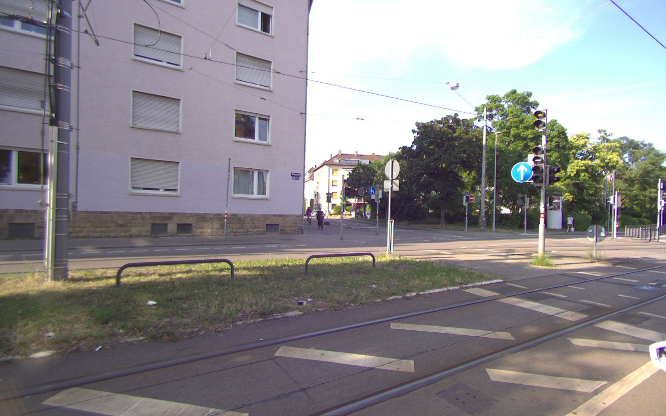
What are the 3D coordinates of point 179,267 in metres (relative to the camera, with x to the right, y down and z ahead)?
(-3.39, 1.20, 7.41)

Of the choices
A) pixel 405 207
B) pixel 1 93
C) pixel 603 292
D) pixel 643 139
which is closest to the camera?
pixel 603 292

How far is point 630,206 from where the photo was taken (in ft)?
203

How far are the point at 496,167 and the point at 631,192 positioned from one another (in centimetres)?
3964

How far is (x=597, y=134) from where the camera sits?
42.2 metres

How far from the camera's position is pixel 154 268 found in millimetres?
7620

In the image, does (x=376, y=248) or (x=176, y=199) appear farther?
(x=176, y=199)

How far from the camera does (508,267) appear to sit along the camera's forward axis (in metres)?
9.03

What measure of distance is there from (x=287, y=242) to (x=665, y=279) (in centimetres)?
1224

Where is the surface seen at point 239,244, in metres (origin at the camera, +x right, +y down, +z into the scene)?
(-3.82, 1.30, 13.53)

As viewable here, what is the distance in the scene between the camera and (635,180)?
5249 cm

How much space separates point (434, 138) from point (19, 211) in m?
31.5

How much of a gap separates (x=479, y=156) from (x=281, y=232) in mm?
25570

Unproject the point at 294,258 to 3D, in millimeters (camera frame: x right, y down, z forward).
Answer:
(-1060, 1198, 8843)

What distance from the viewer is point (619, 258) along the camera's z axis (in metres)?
11.5

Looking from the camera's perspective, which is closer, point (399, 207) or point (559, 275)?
point (559, 275)

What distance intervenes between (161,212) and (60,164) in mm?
10021

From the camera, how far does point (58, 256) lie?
21.0 feet

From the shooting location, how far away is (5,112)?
12.9 metres

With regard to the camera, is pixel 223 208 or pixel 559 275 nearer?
pixel 559 275

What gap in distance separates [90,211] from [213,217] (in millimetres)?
5080

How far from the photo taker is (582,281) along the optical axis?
7693mm

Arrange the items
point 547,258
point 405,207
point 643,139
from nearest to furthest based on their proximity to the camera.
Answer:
point 547,258
point 405,207
point 643,139
